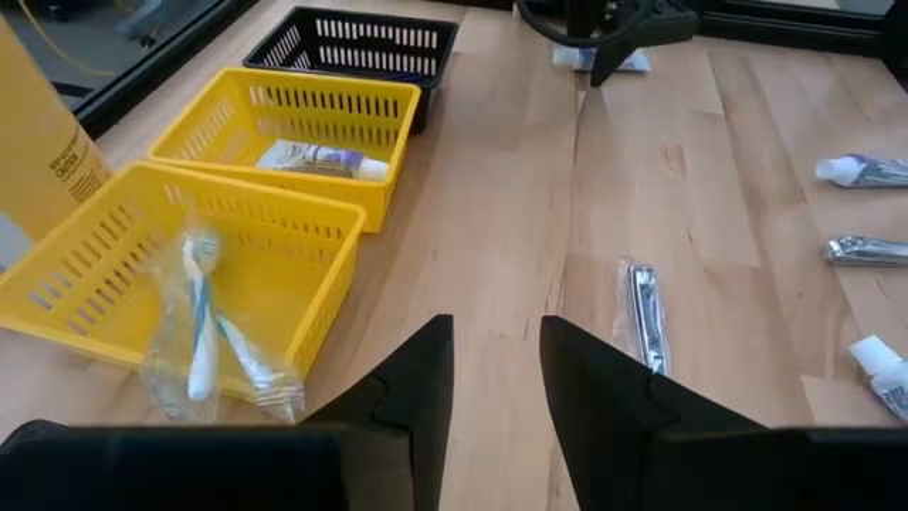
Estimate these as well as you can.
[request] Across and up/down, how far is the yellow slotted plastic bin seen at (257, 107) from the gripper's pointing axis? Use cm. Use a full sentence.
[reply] Aligning the claw with the yellow slotted plastic bin seen at (257, 107) in gripper coordinates takes 17 centimeters to the left and 5 centimeters up.
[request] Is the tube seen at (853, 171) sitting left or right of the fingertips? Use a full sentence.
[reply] To center on the tube seen at (853, 171), the arm must translate right.
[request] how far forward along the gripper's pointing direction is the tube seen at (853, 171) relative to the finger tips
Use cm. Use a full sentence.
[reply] Along where the gripper points, the separation between its tips and the tube seen at (853, 171) is 26 centimeters.
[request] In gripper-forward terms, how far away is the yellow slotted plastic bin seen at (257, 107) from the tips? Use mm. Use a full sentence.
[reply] Depth-wise, along the approach, the yellow slotted plastic bin seen at (257, 107) lies in front of the fingers by 280 millimeters.
